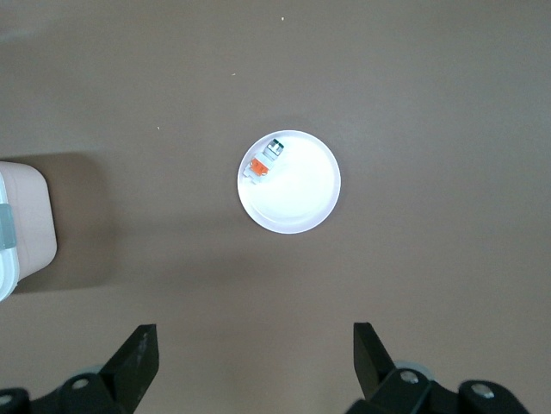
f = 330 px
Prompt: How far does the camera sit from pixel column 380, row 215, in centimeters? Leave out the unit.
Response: 61.8

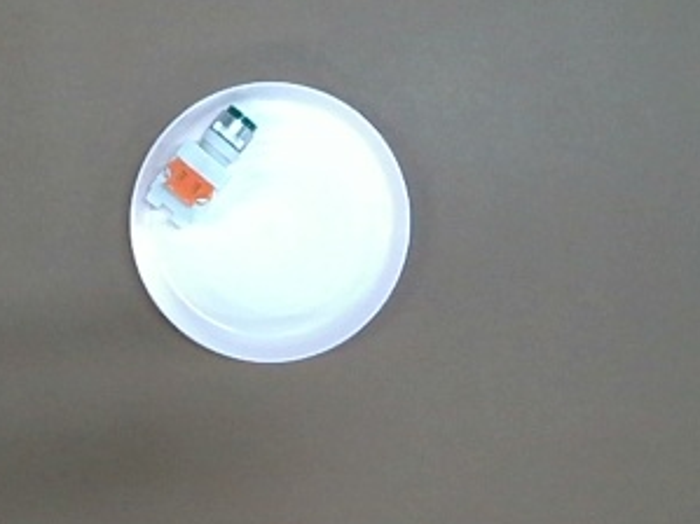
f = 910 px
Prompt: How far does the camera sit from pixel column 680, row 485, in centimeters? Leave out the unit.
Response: 65.9

